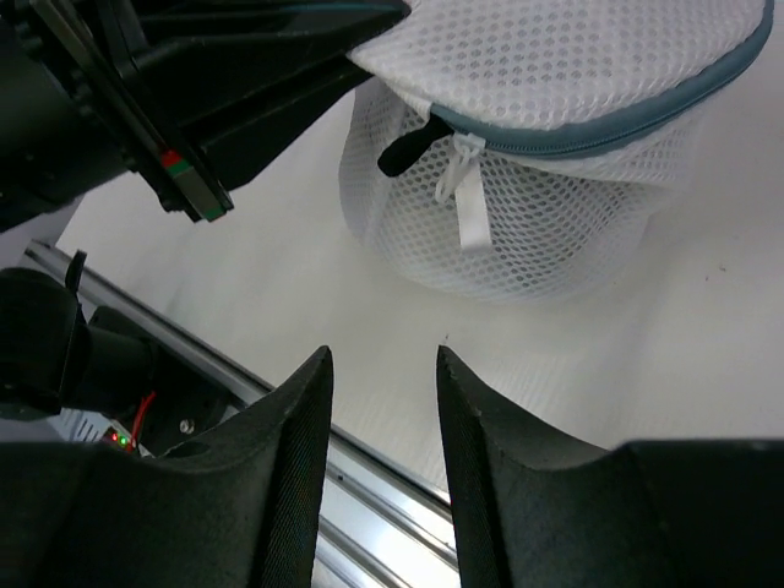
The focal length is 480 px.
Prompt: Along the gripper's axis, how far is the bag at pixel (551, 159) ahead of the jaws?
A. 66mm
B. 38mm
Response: B.

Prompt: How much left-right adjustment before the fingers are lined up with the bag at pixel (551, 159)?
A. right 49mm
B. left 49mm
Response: A.

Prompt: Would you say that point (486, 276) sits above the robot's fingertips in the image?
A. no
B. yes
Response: B.

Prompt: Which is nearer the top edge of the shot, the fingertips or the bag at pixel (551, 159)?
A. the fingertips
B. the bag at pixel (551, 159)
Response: B.

